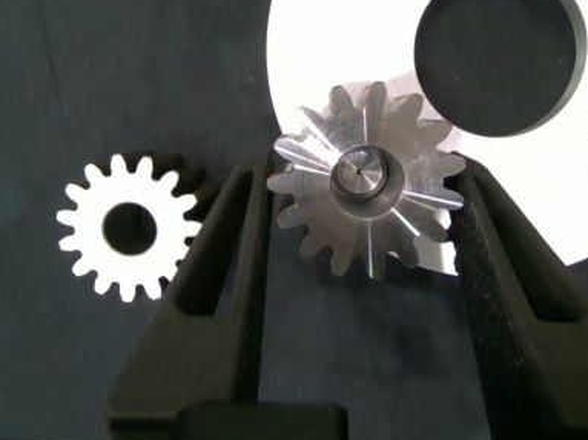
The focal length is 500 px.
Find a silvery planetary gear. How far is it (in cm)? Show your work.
Pixel: (363, 181)
Endpoints: (362, 257), (370, 84)
Apparent span = sqrt((370 - 362)^2 + (257 - 84)^2) = 173 px
True span ≈ 3.7 cm
Distance = focal length * true span / apparent span = 500 * 3.7 / 173 = 10.7 cm
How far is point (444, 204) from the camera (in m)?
0.10
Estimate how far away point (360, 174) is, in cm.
11.0
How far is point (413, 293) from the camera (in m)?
0.17
